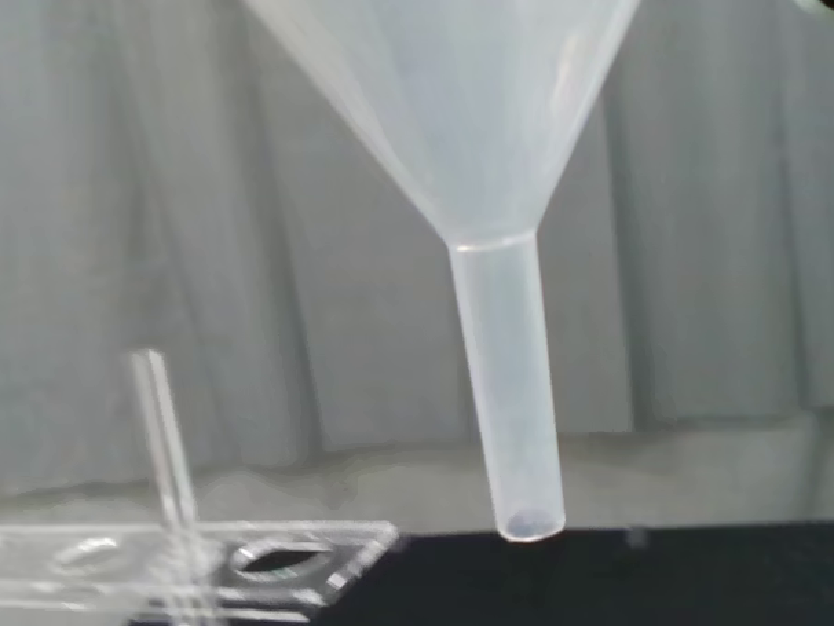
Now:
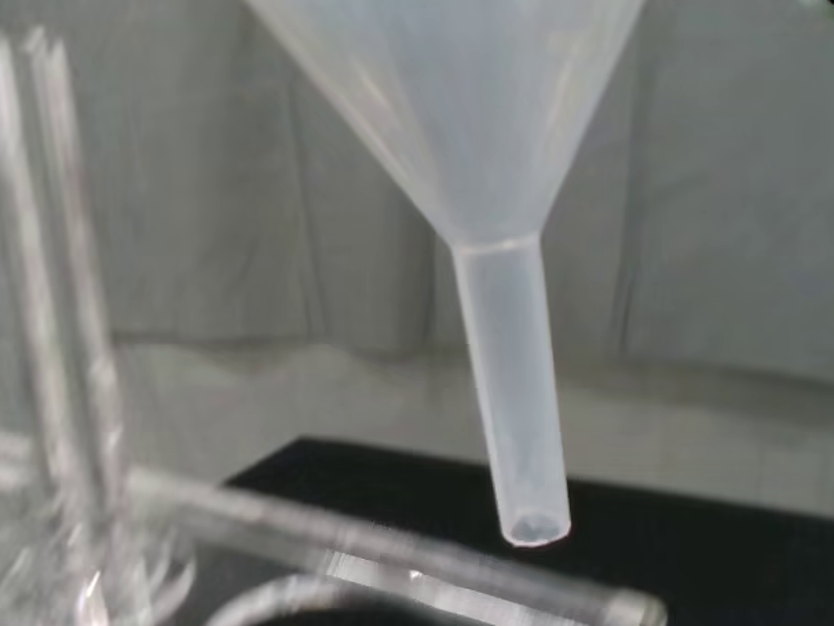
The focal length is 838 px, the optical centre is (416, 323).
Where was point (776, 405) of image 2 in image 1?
[591, 457]
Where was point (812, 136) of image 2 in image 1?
[566, 262]
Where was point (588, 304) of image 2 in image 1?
[438, 402]
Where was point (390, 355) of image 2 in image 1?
[289, 470]
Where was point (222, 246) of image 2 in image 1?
[132, 400]
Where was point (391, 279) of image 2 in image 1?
[281, 406]
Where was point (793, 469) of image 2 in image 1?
[614, 505]
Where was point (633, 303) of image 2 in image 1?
[471, 396]
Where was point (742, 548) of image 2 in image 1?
[540, 550]
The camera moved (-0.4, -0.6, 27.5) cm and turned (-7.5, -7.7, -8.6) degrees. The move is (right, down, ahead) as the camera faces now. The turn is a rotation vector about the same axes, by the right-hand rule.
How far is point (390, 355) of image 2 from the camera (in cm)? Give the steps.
Match in image 1: (289, 470)
Lens distortion: small
Without the rotation = (289, 470) rotated by (7.5, 7.7, 8.6) degrees = (391, 346)
Disparity in y = 346 - 355 = -9 px, too small to triangulate
Estimated depth ≈ 128.5 cm
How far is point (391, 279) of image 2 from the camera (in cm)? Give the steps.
Match in image 1: (281, 406)
Lens distortion: small
Without the rotation = (281, 406) rotated by (7.5, 7.7, 8.6) degrees = (392, 284)
Disparity in y = 284 - 279 = 5 px, too small to triangulate
Estimated depth ≈ 116.1 cm
